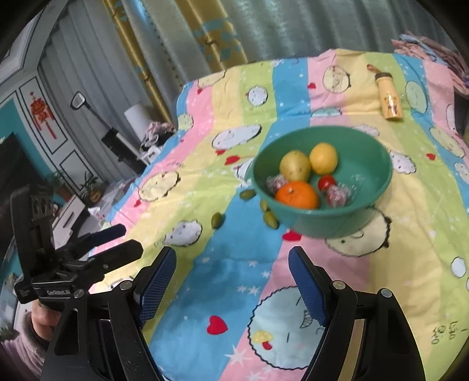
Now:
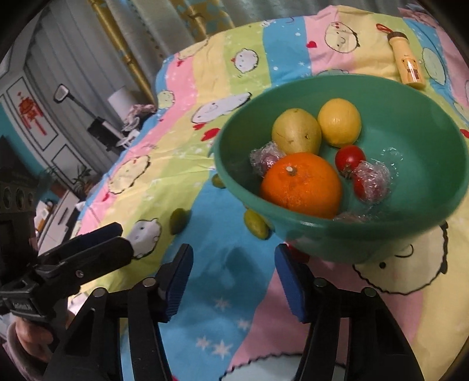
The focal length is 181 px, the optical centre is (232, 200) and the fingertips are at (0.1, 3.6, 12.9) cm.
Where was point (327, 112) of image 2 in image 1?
[315, 154]
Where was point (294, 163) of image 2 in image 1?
[292, 187]
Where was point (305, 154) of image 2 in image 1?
[299, 182]
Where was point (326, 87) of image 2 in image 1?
[317, 134]
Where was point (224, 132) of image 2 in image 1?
[254, 164]
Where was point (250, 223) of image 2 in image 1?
[267, 220]
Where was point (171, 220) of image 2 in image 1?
[212, 219]
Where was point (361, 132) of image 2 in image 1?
[338, 165]
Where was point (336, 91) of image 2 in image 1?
[324, 137]
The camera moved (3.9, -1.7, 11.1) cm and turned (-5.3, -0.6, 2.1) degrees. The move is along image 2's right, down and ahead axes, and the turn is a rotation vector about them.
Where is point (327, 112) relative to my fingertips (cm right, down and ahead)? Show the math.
Same point in image 1: (315, 154)
Lens distortion: too large to triangulate
Depth ~ 15.8 cm
Right of the camera ~ 10.1 cm
Down from the camera ~ -9.4 cm
From the fingertips = (right, down, depth) - fingertips = (10.1, -9.4, 15.8) - (0.1, 3.6, 12.9) = (10.0, -13.0, 2.9) cm
Between the fingers? no
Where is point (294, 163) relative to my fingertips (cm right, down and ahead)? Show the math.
Same point in image 1: (292, 187)
Lens distortion: small
Without the rotation = (292, 187) rotated by (5.3, 0.6, -2.1) degrees = (294, 168)
Parallax in y = 168 - 163 = 5 px, too small to triangulate
Depth ~ 12.0 cm
Right of the camera ~ 4.3 cm
Down from the camera ~ -2.5 cm
From the fingertips = (right, down, depth) - fingertips = (4.3, -2.5, 12.0) - (0.1, 3.6, 12.9) = (4.2, -6.1, -0.9) cm
Between the fingers? no
